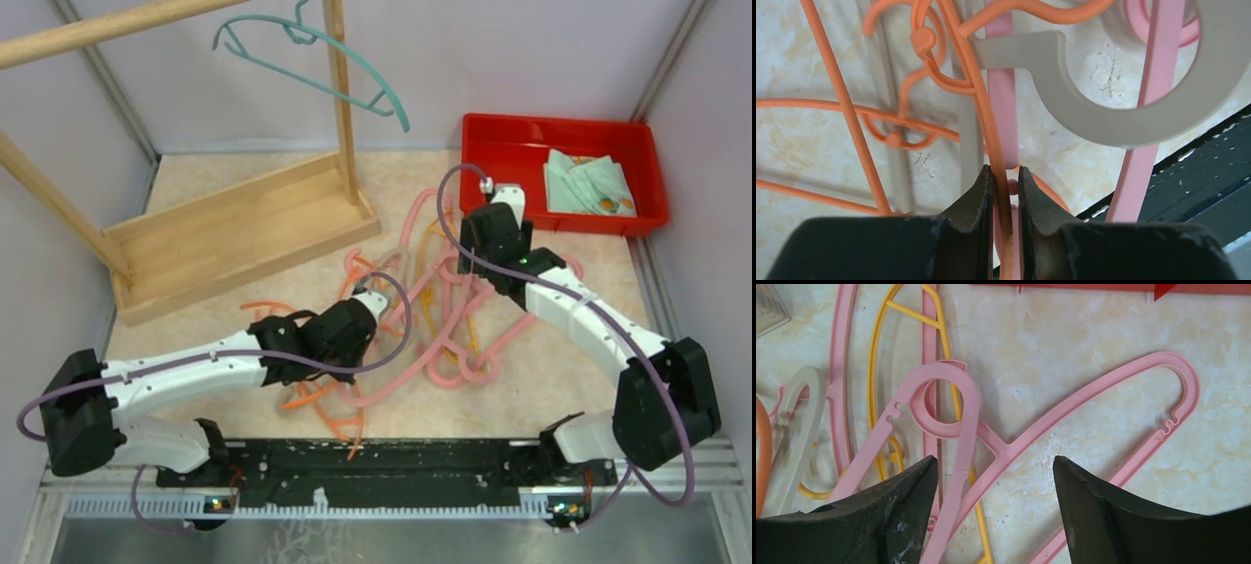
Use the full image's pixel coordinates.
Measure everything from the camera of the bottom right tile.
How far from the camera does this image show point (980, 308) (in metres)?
0.271

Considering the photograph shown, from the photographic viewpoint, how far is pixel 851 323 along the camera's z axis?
0.267m

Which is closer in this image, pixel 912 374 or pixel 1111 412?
pixel 912 374

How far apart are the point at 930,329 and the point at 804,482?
0.697ft

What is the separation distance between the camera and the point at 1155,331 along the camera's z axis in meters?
0.276

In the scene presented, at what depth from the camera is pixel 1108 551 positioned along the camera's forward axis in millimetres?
76

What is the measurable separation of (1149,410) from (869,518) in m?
0.290

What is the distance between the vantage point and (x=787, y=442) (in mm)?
264

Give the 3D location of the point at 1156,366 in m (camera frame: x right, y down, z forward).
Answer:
(0.168, -0.065, 0.275)

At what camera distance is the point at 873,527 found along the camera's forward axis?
0.073 meters

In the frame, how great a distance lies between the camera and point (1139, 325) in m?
0.276

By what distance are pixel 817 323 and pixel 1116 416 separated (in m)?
0.338

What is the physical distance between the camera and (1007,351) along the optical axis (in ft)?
0.895

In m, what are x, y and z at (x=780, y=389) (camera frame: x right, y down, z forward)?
(-0.236, -0.038, 0.264)

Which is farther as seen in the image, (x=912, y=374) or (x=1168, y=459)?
(x=1168, y=459)

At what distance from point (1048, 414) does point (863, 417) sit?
199 mm

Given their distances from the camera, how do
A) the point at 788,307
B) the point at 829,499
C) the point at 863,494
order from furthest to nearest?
the point at 788,307 → the point at 829,499 → the point at 863,494

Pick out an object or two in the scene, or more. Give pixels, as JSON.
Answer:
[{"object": "pink hanger", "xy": [1083, 394]}, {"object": "yellow hanger", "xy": [873, 354]}]
